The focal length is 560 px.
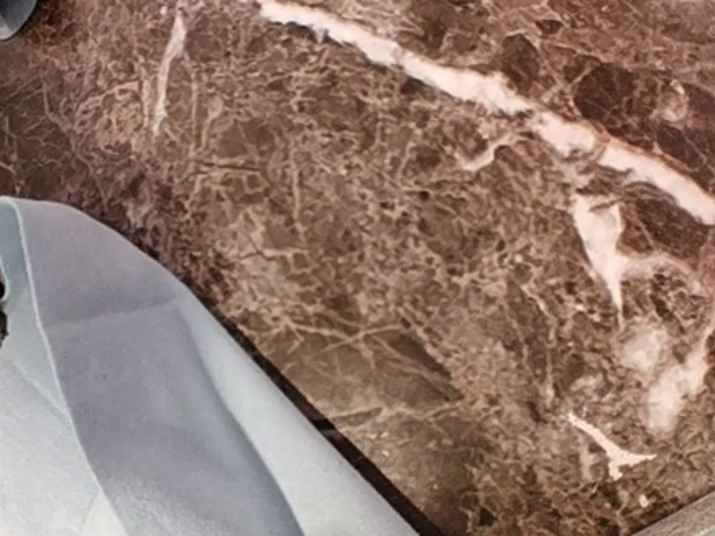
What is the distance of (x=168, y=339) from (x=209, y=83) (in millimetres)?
60

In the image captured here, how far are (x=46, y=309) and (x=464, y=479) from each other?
85 millimetres

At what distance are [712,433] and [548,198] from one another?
0.05 m

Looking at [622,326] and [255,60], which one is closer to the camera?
[622,326]

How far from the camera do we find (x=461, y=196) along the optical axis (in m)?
0.10

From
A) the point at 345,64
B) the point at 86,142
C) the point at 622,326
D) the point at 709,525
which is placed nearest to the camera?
the point at 709,525

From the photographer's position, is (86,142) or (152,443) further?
(86,142)

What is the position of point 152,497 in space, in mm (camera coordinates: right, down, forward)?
(-39, 43, 96)

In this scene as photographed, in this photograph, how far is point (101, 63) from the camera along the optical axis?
0.14 meters

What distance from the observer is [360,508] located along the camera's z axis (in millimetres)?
96

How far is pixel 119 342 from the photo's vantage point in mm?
103

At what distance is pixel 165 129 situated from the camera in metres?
0.13

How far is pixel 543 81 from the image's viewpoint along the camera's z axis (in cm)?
10.1

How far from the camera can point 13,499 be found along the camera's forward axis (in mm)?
124

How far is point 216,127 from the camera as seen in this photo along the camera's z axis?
121 millimetres

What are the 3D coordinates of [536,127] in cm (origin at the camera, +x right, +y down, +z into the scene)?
(3.4, -2.6, 10.0)

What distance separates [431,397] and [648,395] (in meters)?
0.04

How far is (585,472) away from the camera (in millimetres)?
89

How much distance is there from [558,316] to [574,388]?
0.01m

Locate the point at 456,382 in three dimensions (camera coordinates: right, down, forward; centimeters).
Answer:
(1.8, 2.0, 9.9)

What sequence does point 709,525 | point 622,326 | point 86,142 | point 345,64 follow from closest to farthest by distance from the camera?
point 709,525 → point 622,326 → point 345,64 → point 86,142

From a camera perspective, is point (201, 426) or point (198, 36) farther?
point (198, 36)
